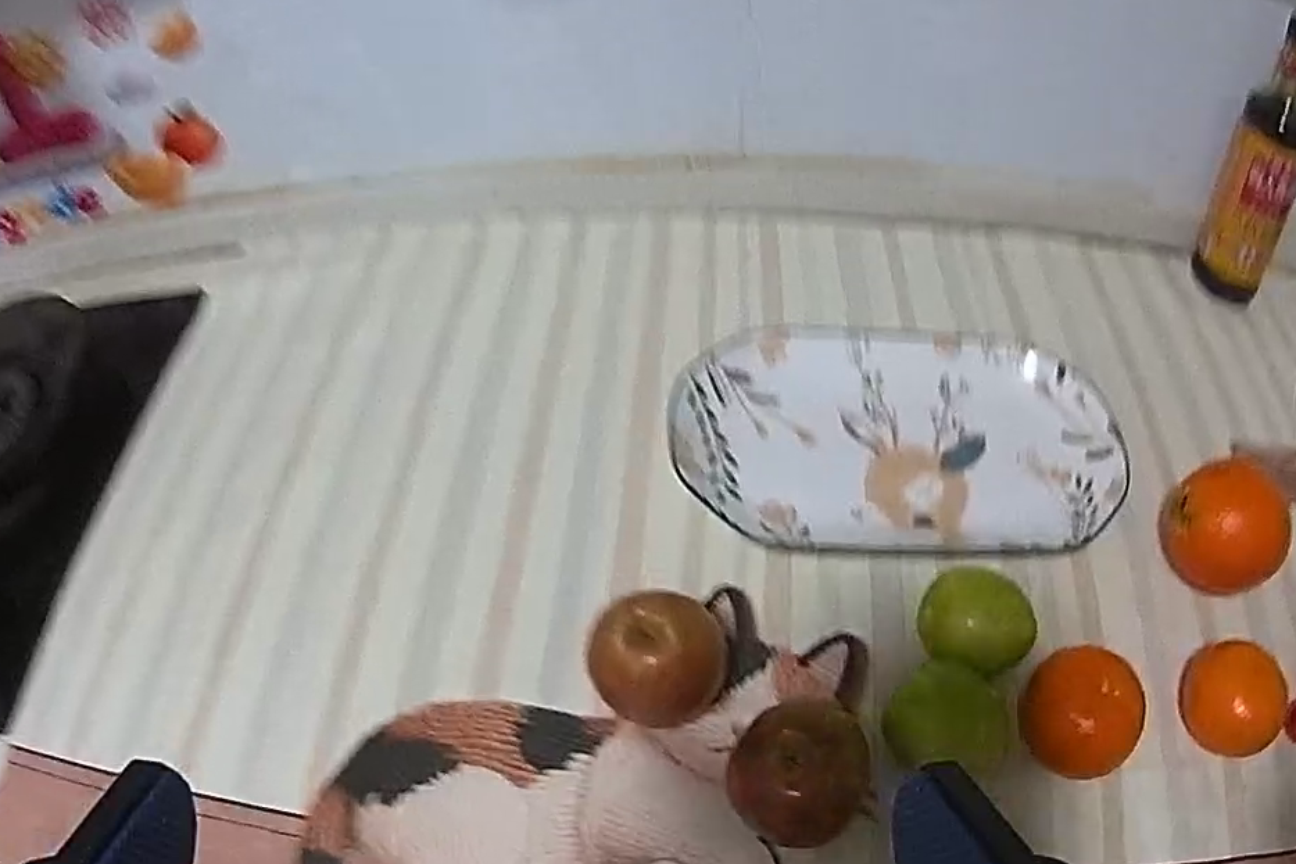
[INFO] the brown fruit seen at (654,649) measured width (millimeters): 63
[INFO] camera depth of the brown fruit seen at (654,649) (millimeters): 363
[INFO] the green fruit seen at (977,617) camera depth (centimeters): 35.8
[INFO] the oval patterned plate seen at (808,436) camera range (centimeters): 47.6
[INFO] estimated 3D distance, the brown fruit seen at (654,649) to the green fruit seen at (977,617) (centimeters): 15.4
